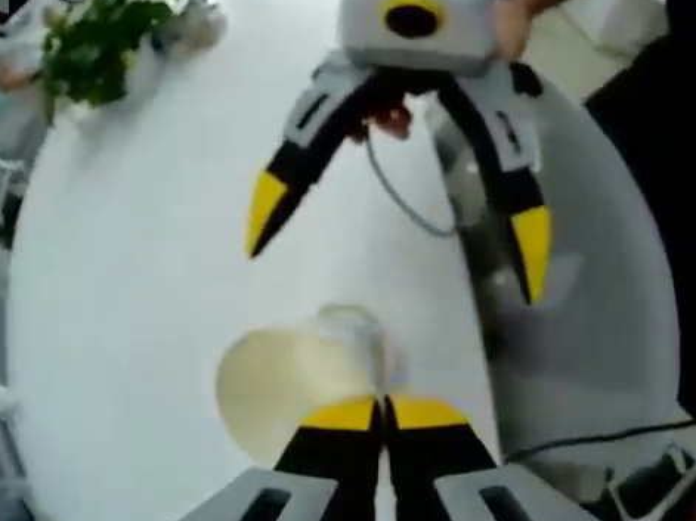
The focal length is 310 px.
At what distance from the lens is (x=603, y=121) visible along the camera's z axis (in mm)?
218

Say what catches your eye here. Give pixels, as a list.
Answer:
- potted plant (99, 39)

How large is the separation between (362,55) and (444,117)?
0.301 metres

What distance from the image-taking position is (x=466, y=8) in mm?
92

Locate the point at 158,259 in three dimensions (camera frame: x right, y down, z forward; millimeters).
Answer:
(-280, -2, 405)

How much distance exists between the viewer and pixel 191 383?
34.8 centimetres

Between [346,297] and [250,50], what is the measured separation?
0.532m

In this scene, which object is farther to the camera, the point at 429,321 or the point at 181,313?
the point at 181,313

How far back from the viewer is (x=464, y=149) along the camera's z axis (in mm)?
367

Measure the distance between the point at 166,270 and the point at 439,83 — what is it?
1.348 ft

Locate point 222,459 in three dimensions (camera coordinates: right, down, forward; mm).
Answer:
(-165, 249, 317)

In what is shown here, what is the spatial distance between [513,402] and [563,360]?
88 mm

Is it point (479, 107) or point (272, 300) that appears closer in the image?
point (479, 107)

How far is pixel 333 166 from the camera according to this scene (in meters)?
0.397

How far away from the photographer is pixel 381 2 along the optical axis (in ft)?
0.329

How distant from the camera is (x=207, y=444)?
324 millimetres

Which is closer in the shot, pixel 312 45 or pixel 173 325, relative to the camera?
pixel 173 325

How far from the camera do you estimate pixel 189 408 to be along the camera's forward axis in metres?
0.340
